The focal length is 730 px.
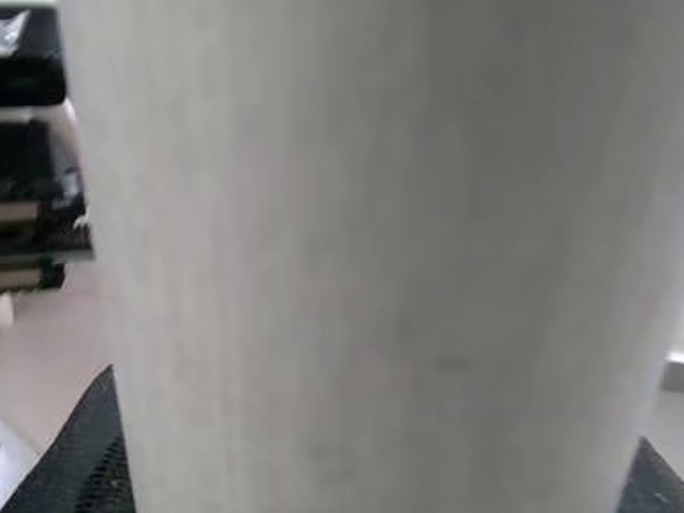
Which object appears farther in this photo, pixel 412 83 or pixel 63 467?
pixel 63 467

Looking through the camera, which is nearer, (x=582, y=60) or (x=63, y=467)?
(x=582, y=60)

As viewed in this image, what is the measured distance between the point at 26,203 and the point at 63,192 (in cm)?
1.1

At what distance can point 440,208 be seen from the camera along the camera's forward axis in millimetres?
44

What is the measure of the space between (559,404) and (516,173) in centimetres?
1.8

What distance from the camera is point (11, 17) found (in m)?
0.182

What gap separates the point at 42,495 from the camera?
0.205 feet

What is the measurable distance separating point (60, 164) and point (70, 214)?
0.049 feet

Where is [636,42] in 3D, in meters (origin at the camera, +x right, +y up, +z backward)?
(0.016, 0.012, -0.041)

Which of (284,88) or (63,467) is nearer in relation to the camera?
(284,88)

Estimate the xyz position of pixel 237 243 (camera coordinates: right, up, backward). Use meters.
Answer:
(-0.007, 0.001, -0.046)

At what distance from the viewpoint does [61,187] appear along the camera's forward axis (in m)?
0.199

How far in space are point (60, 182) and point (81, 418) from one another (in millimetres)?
142

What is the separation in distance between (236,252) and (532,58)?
2.1 centimetres

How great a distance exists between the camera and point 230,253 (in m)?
0.046

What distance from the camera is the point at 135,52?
0.141ft

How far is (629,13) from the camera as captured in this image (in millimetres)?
40

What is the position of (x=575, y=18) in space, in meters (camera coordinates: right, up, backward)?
(0.012, 0.012, -0.040)

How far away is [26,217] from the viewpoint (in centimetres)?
19.8

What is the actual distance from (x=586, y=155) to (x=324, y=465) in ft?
0.089

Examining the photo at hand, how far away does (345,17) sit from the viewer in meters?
0.039
